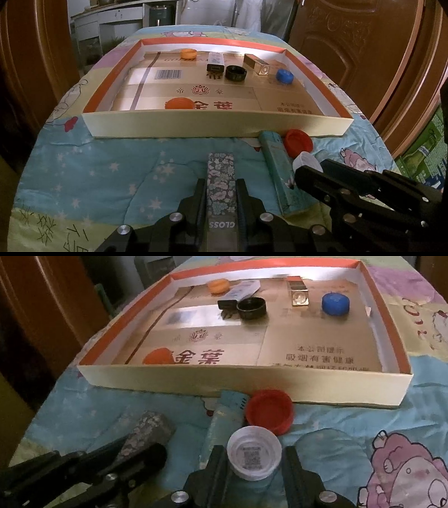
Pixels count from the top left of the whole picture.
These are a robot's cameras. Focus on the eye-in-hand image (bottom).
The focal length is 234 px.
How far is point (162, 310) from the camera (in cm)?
29.3
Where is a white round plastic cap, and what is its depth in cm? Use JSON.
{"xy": [255, 452], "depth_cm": 12.6}
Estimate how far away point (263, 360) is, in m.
0.192
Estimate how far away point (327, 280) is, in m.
0.280
